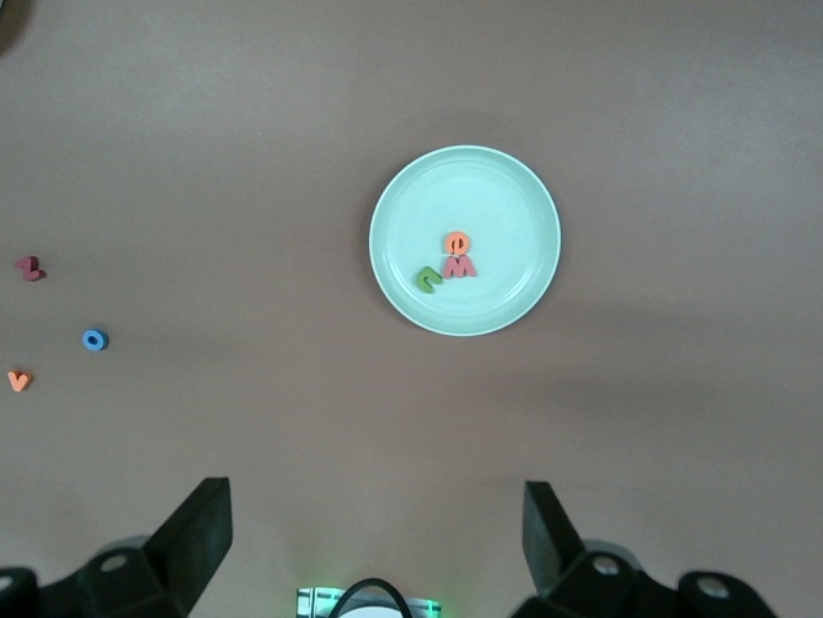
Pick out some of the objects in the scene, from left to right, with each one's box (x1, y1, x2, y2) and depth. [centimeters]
- orange letter: [8, 371, 32, 393], 59.6 cm
- blue letter O: [82, 330, 108, 351], 57.7 cm
- turquoise plate: [369, 145, 561, 336], 52.9 cm
- orange letter: [445, 232, 471, 256], 53.5 cm

